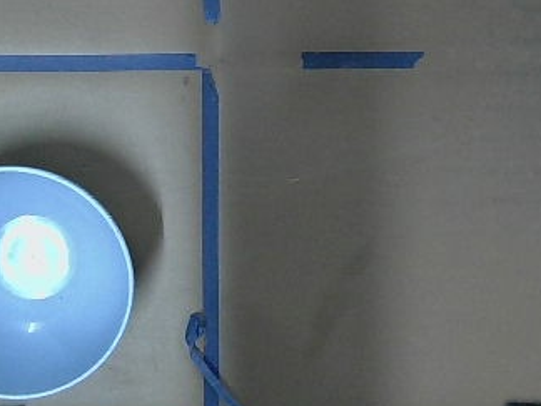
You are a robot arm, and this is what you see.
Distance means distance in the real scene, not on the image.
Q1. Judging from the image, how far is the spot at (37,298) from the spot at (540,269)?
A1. about 316 mm

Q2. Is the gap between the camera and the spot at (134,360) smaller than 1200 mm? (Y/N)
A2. Y

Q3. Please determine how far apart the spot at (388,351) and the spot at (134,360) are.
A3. about 162 mm

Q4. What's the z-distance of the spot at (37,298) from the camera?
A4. about 481 mm

